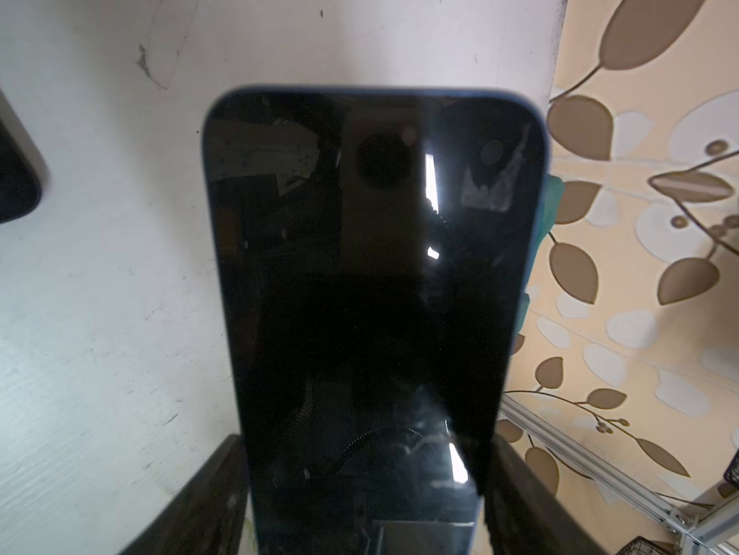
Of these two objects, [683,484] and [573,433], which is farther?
[573,433]

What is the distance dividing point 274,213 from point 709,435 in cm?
76.6

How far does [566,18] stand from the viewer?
14.89 inches

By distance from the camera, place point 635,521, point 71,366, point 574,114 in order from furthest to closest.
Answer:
point 635,521, point 574,114, point 71,366

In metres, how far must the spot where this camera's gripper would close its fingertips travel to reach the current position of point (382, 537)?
0.030

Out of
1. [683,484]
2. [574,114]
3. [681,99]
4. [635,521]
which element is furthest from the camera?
[635,521]

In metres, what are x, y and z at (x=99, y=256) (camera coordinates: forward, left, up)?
(0.138, 0.122, 0.009)

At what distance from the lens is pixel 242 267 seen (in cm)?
7.5

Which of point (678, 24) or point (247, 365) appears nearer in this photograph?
point (247, 365)

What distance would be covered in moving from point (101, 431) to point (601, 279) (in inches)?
24.90

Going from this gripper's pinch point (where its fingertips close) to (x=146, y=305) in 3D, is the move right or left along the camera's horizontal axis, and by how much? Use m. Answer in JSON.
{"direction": "left", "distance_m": 0.115}

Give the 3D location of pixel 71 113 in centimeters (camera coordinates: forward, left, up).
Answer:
(11.8, 11.5, 5.9)

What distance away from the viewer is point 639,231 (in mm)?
444

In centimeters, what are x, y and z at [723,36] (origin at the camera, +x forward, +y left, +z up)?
(31.4, -35.4, 22.6)

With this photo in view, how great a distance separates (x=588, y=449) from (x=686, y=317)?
1.351 feet

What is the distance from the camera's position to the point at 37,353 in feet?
0.443

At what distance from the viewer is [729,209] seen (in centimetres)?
36.9

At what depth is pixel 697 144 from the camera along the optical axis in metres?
0.363

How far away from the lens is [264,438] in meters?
0.089

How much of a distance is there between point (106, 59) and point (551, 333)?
0.723m

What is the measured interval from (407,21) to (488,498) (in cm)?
25.4

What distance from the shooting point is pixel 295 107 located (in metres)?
0.065

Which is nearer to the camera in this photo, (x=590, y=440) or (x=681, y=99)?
(x=681, y=99)

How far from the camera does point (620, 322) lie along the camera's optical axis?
1.719 ft

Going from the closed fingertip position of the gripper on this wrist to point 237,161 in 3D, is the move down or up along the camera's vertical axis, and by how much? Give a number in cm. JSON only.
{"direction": "up", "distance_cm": 7.4}

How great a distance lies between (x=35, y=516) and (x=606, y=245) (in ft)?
2.125

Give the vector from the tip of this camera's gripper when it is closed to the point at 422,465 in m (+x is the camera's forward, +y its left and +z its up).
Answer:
(-0.003, -0.017, -0.002)
